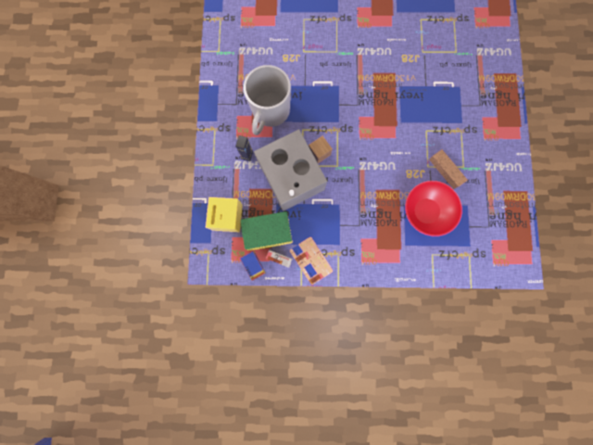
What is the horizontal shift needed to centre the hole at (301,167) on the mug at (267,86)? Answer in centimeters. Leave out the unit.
17.2
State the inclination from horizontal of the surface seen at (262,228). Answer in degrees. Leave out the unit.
0
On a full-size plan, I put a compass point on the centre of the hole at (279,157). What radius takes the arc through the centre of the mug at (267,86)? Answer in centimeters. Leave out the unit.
14.0
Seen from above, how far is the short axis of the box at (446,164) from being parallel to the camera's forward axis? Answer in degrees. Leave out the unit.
54
